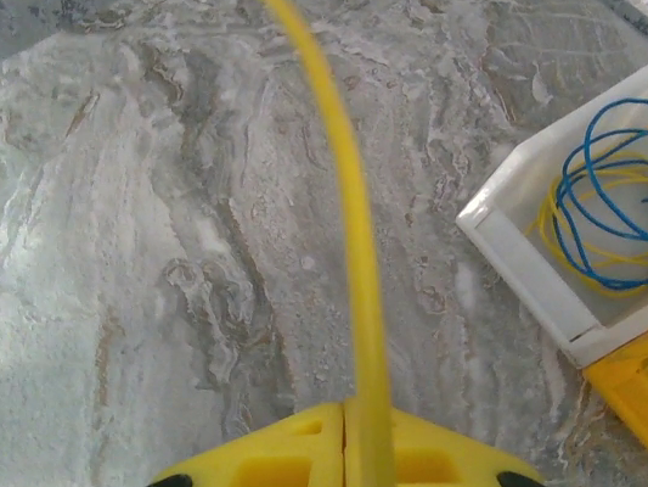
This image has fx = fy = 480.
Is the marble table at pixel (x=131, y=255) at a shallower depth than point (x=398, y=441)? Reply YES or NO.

NO

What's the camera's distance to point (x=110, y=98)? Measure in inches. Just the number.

17.4

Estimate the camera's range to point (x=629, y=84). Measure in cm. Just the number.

28.2

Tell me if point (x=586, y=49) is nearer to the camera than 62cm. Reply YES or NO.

YES

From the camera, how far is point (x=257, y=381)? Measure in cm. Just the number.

32.7

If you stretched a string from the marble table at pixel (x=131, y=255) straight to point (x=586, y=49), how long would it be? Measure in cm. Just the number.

41.1

